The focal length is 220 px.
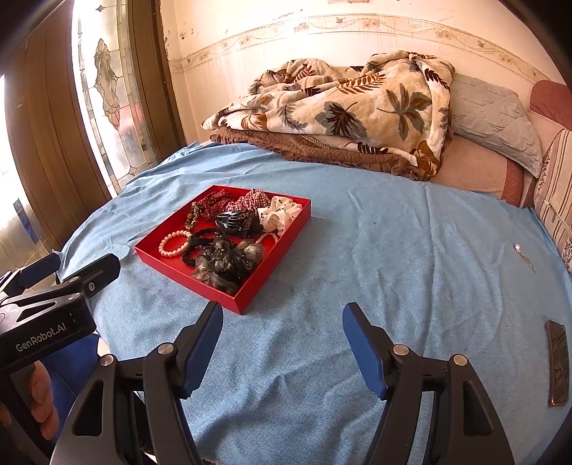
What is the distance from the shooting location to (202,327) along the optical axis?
90 mm

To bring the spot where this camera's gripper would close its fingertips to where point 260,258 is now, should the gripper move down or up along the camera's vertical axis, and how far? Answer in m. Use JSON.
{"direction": "up", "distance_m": 0.022}

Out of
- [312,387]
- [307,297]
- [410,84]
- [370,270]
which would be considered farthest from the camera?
[410,84]

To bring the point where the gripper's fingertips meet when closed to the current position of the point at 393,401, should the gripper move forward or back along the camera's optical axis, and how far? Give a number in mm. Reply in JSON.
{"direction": "back", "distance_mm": 81}

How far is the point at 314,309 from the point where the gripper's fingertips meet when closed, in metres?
0.14

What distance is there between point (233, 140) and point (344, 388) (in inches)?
33.60

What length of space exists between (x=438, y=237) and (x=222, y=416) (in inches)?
16.66

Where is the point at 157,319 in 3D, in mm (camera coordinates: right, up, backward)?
(-169, -99, -252)

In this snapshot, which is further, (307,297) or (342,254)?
(342,254)

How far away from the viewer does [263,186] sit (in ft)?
1.70

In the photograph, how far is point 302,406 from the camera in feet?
0.55

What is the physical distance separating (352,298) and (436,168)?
493 mm

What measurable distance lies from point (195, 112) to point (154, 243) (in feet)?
3.90

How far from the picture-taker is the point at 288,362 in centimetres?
20.6

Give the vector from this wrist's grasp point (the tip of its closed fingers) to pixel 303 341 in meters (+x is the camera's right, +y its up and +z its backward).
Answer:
(0.022, -0.066, -0.096)

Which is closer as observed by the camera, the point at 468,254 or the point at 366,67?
the point at 468,254

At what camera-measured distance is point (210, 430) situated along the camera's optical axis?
0.494ft

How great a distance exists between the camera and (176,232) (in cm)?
39.7

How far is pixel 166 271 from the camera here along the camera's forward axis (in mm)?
300

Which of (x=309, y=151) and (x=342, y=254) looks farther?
(x=309, y=151)

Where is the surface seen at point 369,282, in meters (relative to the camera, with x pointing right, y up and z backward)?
(0.120, -0.048, -0.282)

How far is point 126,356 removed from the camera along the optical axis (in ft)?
0.71

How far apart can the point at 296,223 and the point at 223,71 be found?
1.09 m

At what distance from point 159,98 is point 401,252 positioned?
139.3 centimetres

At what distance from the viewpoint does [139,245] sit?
33.5cm

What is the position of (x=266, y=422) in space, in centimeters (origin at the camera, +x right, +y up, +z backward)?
(-1.4, -16.5, -15.9)

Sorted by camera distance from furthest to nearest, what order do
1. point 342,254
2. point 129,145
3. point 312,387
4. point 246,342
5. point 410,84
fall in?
1. point 129,145
2. point 410,84
3. point 342,254
4. point 246,342
5. point 312,387
